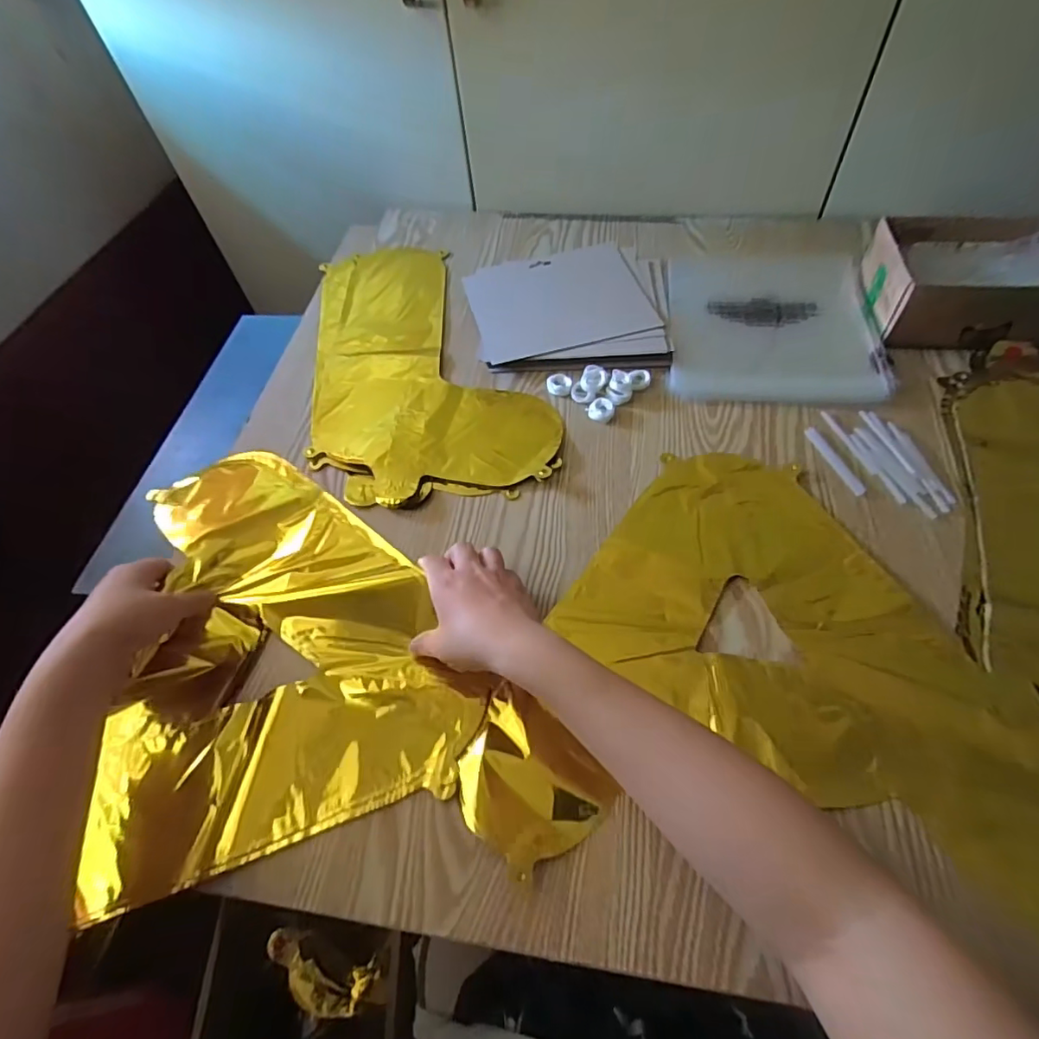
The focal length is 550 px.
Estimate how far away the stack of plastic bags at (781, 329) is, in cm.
60.3
